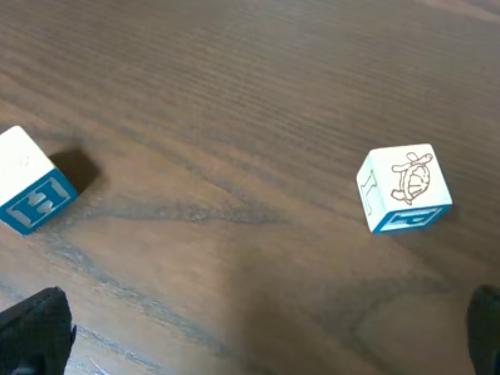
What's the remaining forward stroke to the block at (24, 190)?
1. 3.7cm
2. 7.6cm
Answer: 2
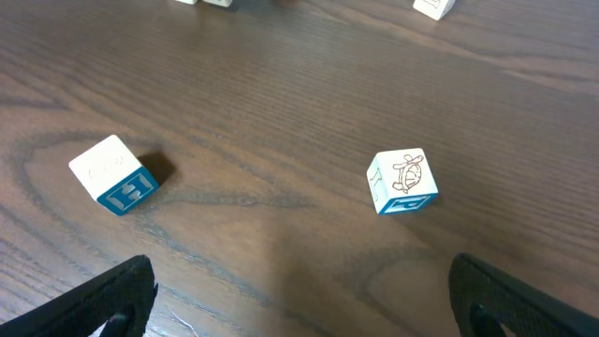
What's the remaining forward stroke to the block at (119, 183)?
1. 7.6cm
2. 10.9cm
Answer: 1
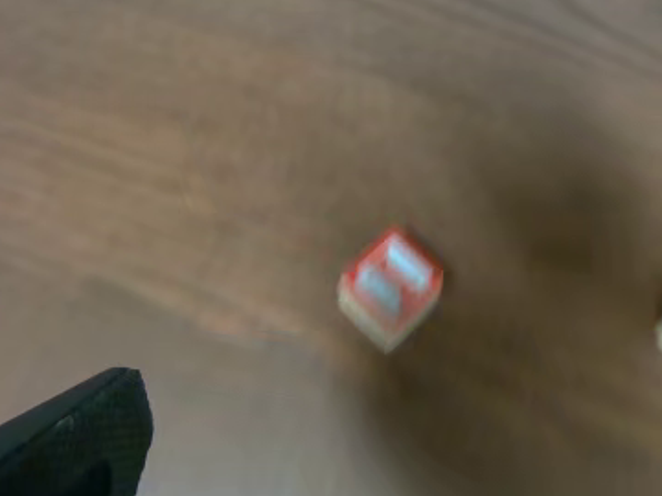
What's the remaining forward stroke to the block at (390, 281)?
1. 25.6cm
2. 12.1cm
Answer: 2
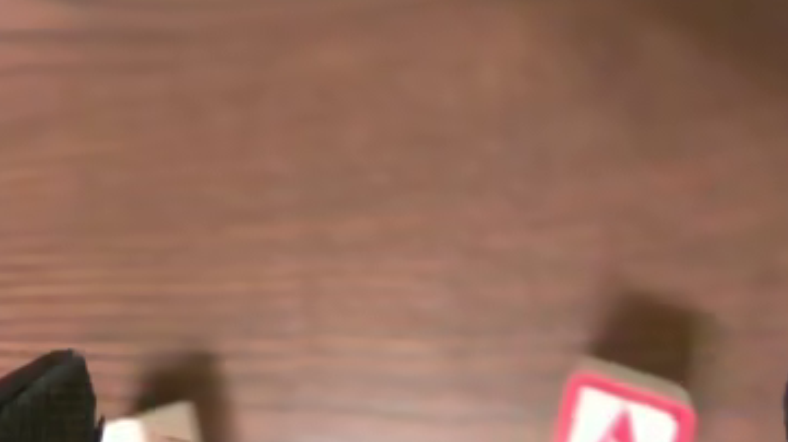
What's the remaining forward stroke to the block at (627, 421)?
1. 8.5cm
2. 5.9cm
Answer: 2
